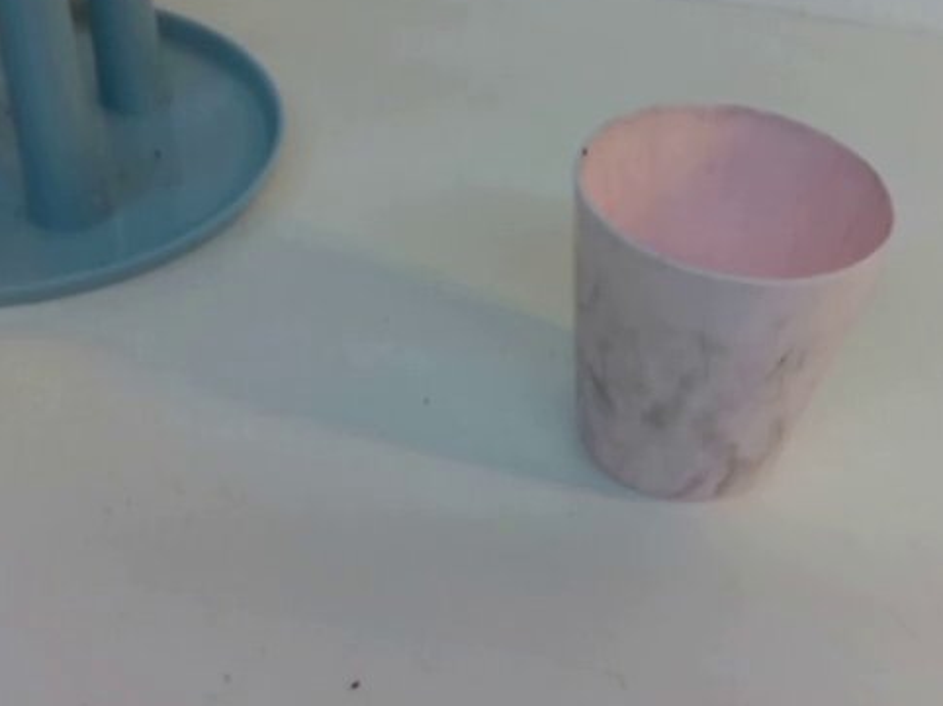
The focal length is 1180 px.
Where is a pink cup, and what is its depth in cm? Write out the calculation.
Location: (734, 229)
Endpoints: (733, 106), (737, 489)
Size in the image = √((737 - 733)² + (489 - 106)²) = 383 px
Actual size ≈ 9.9 cm
Distance from the camera = focal length · actual size / size in the image = 1180 · 9.9 / 383 = 30.5 cm
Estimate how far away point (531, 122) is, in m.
0.46
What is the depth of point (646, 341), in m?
0.27
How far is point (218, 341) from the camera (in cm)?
33.8
